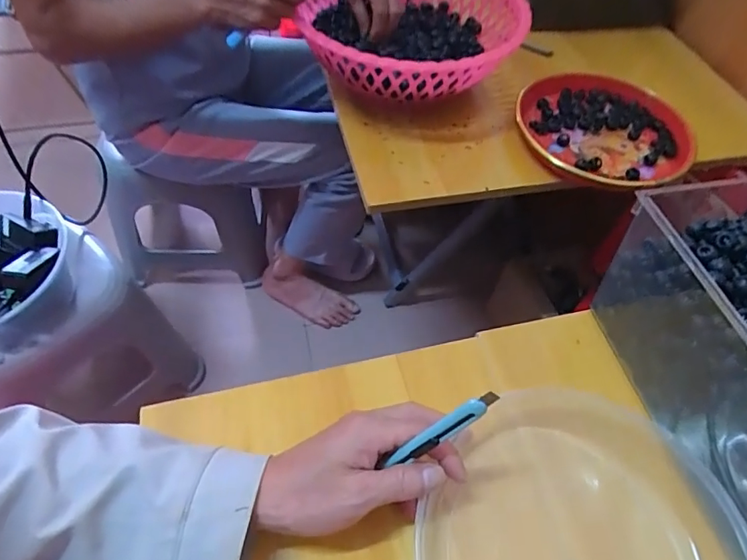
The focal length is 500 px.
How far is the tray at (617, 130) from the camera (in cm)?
64.8
